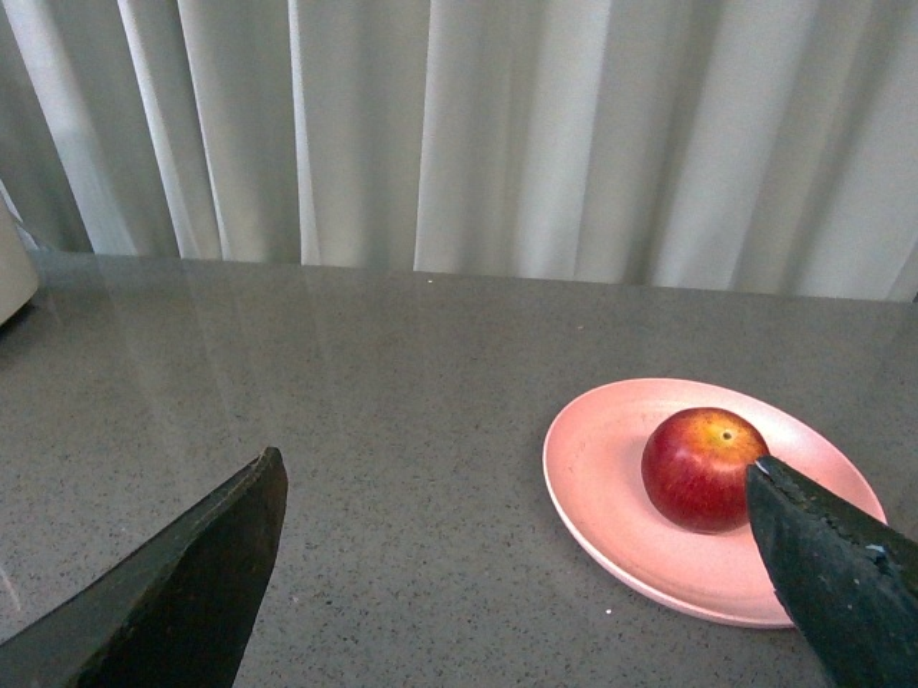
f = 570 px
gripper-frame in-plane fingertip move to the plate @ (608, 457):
Right: 109 mm, down: 224 mm
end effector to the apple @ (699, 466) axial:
190 mm
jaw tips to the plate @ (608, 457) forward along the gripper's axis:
267 mm
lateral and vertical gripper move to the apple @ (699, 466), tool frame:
Right: 139 mm, down: 166 mm
